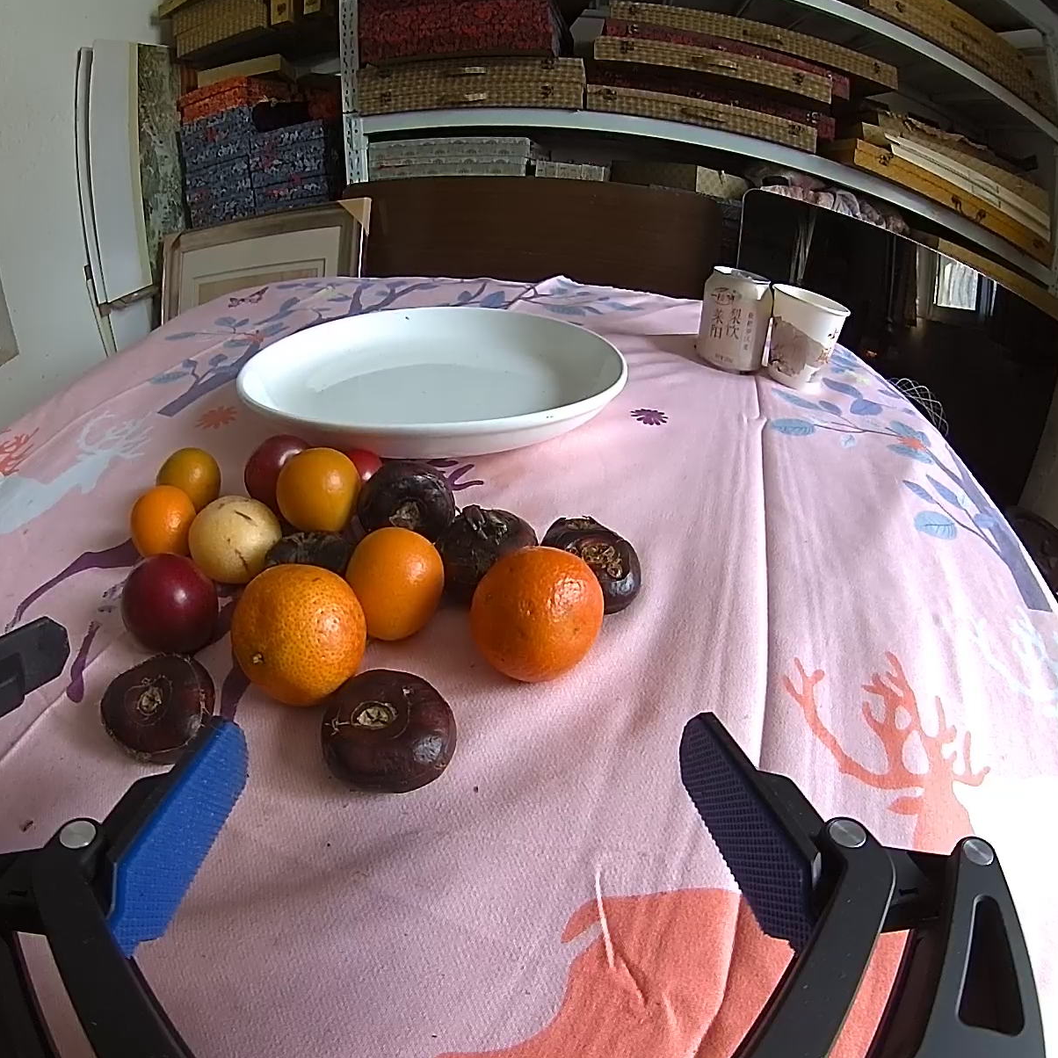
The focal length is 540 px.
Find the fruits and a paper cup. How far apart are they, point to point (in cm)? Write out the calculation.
Fruits: at (375, 568), depth ≈ 18.9 cm
Paper cup: at (806, 335), depth ≈ 36.1 cm
Gap in the image plane ≈ 37.5 cm
Depth gap = 36.1 − 18.9 = 17.2 cm
Straight-line distance = √(gap in the image plane² + depth gap²) = √(37.5² + 17.2²) = 41.3 cm
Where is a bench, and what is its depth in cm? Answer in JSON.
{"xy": [858, 585], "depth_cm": 21.1}
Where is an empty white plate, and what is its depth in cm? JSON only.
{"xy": [432, 380], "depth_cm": 36.7}
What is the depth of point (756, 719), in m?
0.17
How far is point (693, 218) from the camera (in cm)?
91.8
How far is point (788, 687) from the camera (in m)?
0.17
